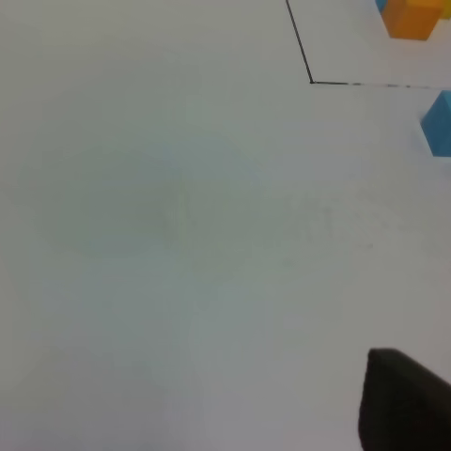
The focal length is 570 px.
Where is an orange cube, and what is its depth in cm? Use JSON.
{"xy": [410, 19], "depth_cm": 55.1}
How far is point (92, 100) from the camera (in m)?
0.474
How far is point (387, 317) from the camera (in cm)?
39.4
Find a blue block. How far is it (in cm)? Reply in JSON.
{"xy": [443, 121], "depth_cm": 47.1}
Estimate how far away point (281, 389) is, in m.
0.357
